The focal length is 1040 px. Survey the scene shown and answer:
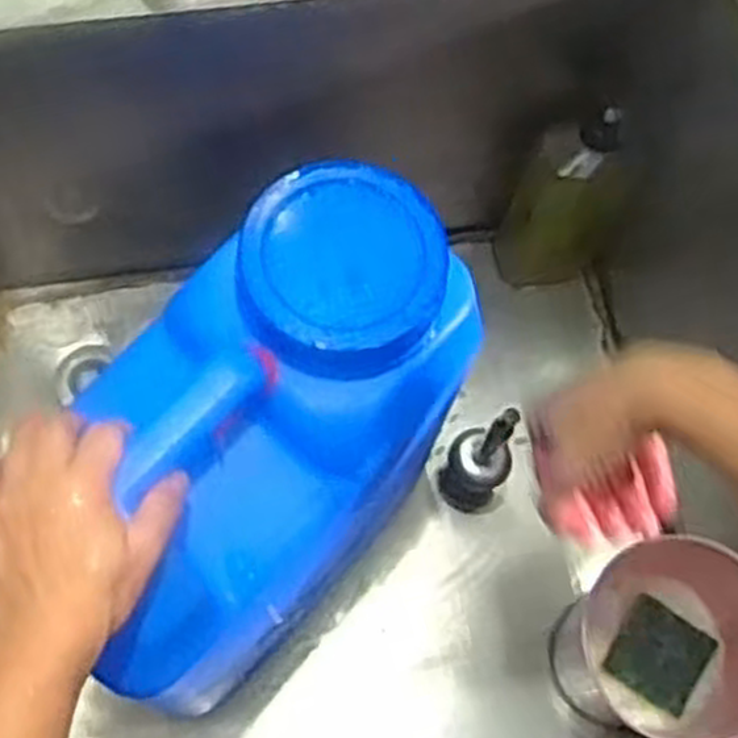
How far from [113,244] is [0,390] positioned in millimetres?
201

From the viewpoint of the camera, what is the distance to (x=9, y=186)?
108.9cm

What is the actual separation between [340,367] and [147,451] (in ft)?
0.415

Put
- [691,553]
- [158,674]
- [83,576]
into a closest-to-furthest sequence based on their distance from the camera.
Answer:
[83,576], [158,674], [691,553]

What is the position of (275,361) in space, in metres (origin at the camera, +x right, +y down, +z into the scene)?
(-0.055, -0.005, 0.609)

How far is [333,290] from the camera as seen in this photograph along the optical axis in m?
0.604

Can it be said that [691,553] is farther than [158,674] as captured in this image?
Yes

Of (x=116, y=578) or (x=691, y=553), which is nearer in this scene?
(x=116, y=578)

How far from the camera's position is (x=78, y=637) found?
1.602 ft

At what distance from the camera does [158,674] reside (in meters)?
0.589

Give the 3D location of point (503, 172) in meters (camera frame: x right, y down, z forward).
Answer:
(0.132, -0.195, 1.046)

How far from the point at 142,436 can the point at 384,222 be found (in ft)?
0.619

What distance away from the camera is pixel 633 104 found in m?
0.892

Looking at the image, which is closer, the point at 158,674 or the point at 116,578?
the point at 116,578

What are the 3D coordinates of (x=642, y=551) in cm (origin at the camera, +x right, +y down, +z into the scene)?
(23.1, 15.5, 89.2)

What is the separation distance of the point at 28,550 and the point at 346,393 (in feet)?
0.683

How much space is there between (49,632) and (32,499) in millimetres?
73

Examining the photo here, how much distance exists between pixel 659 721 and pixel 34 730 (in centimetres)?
56.4

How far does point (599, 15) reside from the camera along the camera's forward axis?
0.873 m

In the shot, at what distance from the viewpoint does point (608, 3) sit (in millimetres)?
857

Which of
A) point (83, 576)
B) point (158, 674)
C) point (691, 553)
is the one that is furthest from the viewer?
point (691, 553)

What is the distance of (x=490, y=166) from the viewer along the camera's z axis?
105.6 centimetres

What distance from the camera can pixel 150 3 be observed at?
707 mm
